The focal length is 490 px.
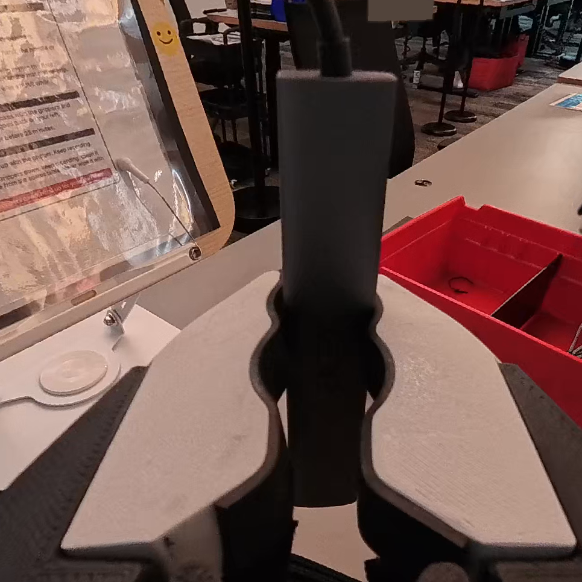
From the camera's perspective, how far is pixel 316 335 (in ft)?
0.364

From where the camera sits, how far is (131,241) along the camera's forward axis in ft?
1.348

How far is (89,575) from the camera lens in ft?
0.201

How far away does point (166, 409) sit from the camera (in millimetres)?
86

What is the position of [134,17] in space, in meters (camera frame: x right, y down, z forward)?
(-0.121, -0.215, 0.405)

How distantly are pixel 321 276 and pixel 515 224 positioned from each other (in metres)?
0.550

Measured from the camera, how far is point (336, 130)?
91 mm

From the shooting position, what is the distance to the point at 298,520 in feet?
1.220

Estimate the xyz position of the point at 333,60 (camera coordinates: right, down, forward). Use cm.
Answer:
(0.8, -4.1, 8.7)

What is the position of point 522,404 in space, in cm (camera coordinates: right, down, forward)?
(4.1, 2.0, 8.1)

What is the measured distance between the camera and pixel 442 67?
4.772 m

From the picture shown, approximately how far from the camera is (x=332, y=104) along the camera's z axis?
0.089 metres

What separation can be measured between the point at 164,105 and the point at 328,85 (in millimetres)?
382

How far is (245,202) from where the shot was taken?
7.748 feet
